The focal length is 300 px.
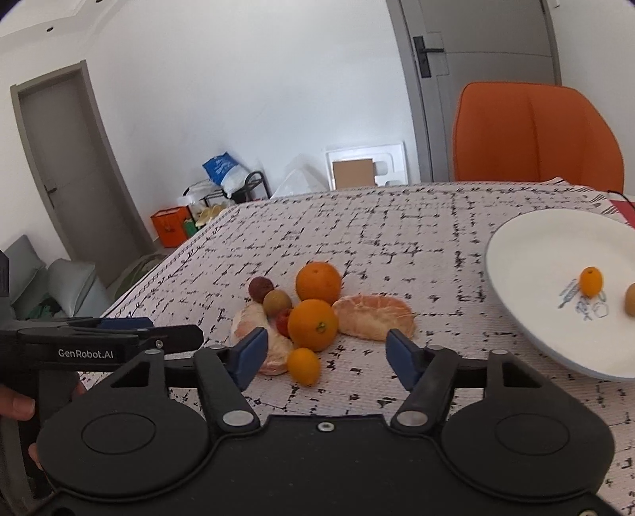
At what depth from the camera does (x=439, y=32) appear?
1.075m

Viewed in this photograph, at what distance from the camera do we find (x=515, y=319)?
150 mm

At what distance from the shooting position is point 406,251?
0.297 meters

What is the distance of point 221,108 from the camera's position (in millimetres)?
1716

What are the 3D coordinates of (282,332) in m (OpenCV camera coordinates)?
(-0.035, 0.056, 0.235)

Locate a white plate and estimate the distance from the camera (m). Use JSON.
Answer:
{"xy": [536, 254], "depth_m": 0.223}

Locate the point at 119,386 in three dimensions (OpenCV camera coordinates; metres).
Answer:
(-0.058, 0.035, 0.063)

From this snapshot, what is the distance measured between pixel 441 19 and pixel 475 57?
0.260m

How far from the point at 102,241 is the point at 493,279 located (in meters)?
2.843

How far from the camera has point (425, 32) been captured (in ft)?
3.603

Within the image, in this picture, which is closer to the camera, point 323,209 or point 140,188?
point 323,209

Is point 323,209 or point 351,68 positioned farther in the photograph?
point 351,68

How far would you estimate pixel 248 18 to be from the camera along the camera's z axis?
1.291 meters

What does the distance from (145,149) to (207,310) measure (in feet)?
8.243

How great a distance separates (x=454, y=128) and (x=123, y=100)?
2.669 meters

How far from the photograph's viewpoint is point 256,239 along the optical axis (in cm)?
41.2

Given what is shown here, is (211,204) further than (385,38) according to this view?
Yes

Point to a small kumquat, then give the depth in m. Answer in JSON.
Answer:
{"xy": [304, 366], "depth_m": 0.193}

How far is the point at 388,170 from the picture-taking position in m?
1.612
